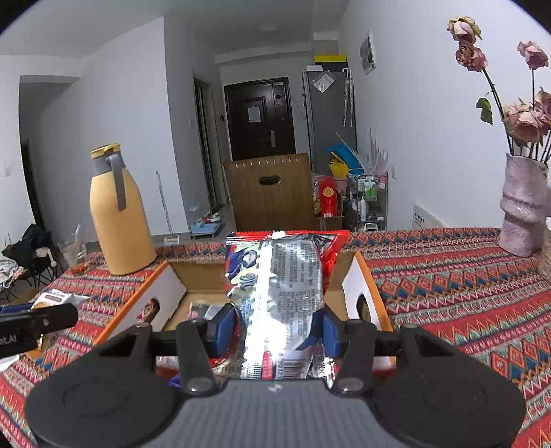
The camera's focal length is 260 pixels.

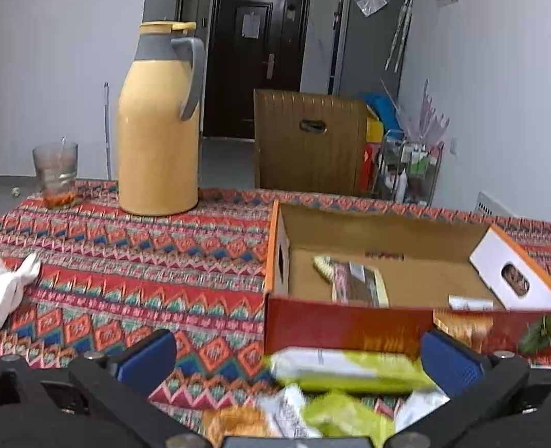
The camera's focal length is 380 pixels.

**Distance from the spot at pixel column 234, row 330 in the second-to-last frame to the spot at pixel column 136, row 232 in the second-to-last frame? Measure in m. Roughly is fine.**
0.5 m

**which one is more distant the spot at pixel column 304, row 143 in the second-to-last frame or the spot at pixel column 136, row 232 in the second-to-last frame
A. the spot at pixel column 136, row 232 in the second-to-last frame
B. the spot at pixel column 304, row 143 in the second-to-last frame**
B

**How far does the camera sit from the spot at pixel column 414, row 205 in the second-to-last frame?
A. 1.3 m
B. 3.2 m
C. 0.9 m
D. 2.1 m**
A

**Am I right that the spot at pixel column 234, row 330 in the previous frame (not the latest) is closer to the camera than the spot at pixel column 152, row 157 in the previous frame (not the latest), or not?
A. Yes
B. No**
A

